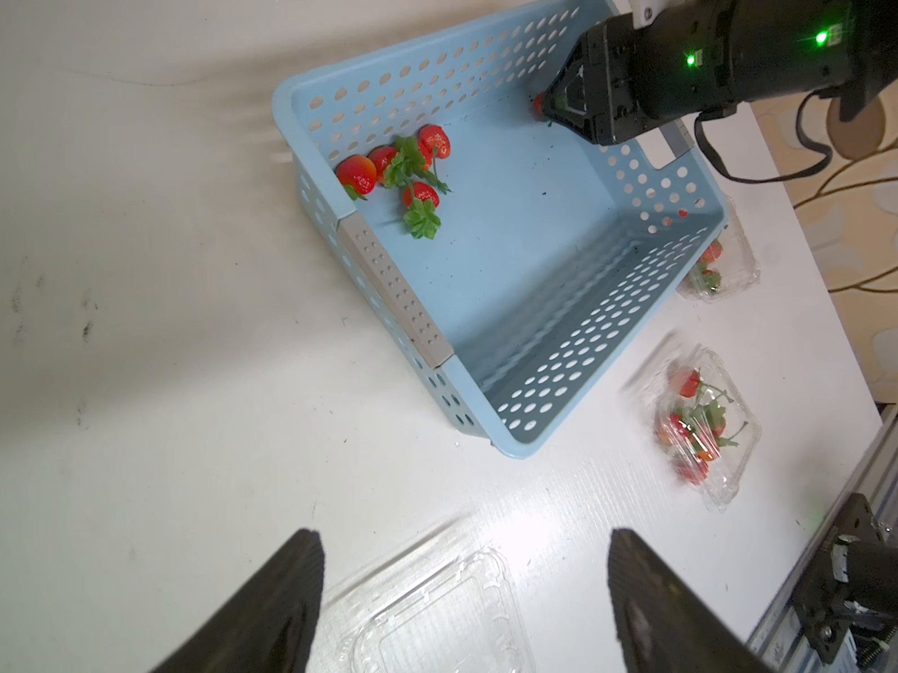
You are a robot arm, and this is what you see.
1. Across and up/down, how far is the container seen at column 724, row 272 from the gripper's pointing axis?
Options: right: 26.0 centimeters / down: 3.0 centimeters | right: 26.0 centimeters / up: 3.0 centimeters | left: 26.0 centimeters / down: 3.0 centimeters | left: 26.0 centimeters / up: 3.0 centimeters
right: 26.0 centimeters / down: 3.0 centimeters
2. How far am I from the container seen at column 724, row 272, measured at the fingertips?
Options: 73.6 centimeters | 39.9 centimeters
39.9 centimeters
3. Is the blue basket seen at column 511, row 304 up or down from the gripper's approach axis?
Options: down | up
down
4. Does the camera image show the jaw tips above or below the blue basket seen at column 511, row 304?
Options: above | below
below
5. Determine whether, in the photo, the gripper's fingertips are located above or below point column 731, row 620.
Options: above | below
above
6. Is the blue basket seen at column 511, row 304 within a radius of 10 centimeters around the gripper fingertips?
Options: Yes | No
No
